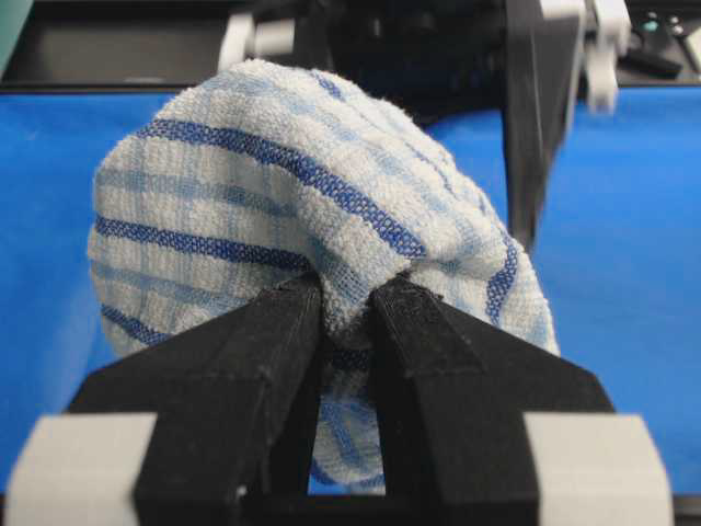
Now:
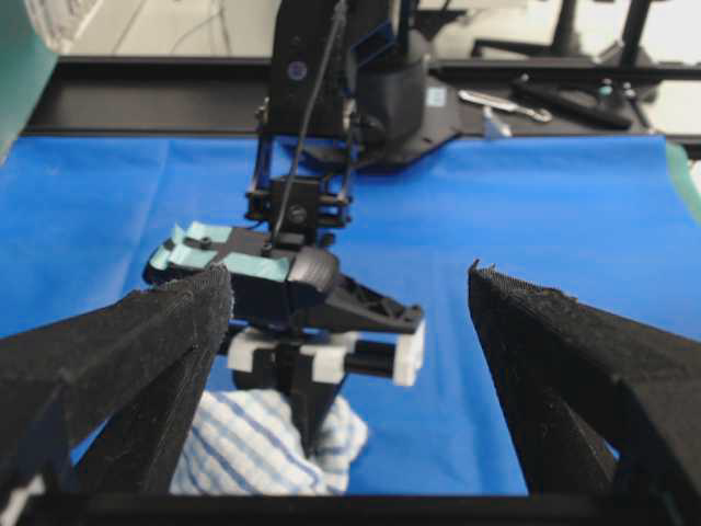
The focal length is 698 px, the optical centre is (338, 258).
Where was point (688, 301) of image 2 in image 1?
out of view
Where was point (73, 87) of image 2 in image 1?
[55, 29]
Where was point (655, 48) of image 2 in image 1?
out of view
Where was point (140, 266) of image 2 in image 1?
hidden
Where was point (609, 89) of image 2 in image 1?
[655, 25]
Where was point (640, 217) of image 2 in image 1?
[691, 187]
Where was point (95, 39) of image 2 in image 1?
out of view
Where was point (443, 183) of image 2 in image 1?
[467, 146]
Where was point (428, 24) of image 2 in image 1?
out of view
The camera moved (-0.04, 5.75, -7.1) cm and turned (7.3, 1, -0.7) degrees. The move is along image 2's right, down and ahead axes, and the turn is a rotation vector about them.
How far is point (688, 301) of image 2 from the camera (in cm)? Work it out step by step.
Same point in image 1: out of view, so can't triangulate
Depth by eye ≈ 56.9 cm
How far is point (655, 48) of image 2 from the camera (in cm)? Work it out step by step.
Same point in image 1: out of view, so can't triangulate
Depth by eye ≈ 93.8 cm
